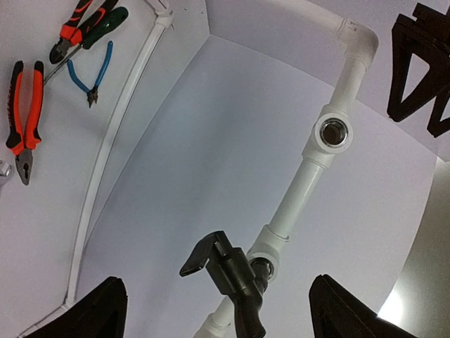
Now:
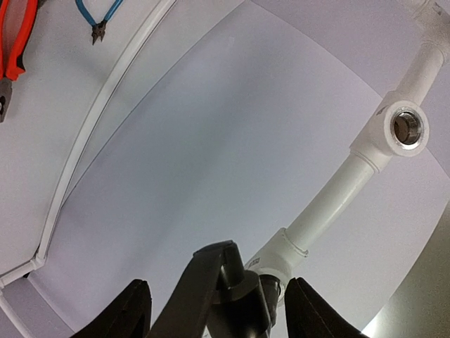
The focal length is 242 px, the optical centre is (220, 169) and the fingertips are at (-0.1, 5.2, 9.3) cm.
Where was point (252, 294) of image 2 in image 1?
[237, 257]
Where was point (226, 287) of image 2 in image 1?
[222, 254]
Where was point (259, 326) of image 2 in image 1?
[245, 277]
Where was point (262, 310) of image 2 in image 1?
[246, 267]
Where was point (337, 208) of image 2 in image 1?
[302, 200]
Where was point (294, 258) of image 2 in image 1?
[277, 243]
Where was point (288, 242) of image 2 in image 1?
[271, 233]
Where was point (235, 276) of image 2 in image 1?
[226, 247]
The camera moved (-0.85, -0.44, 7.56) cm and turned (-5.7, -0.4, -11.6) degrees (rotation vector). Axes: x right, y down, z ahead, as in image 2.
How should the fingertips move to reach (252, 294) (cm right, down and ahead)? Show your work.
In image 1: (237, 257)
Lens distortion: too large to triangulate
Estimated depth ≈ 8.7 cm
Right of the camera ≈ 1.3 cm
Down from the camera ≈ 5.0 cm
Offset = (right, down, depth) - fingertips = (1.3, 5.0, 8.7) - (-0.1, 5.2, 9.3) = (1.4, -0.2, -0.6) cm
Between the fingers? yes
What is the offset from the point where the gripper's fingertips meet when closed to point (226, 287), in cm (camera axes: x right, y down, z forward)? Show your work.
In image 1: (222, 254)
Lens distortion: large, but it mostly cancels out here
Without the rotation = (222, 254) rotated by (5.7, 0.4, 11.6) degrees = (209, 227)
Disparity in y = 227 - 287 = -60 px
Pixels from centre = 227 - 169 = 58 px
Depth = (focal length * move down - pixels from centre * move ahead) / disparity = (242 * (-0.44) - 58 * 7.56) / (-60) = (-106.48 - 438.48) / (-60) = -544.96 / (-60) = 9.1 cm
Right of the camera ≈ 0.3 cm
Down from the camera ≈ 4.8 cm
Offset = (right, down, depth) - fingertips = (0.3, 4.8, 9.1) - (-0.1, 5.2, 9.3) = (0.4, -0.4, -0.2) cm
Between the fingers? yes
